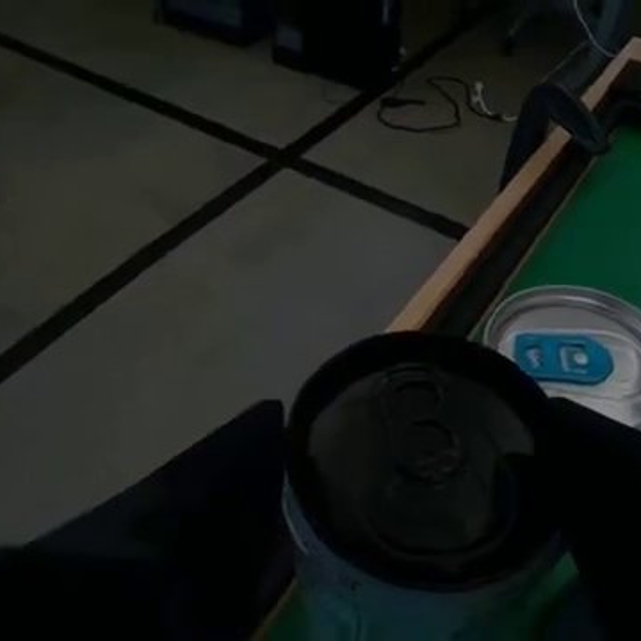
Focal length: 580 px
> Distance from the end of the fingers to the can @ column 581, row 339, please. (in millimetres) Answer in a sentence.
From the end effector fingertips to the can @ column 581, row 339 it is 70 millimetres.
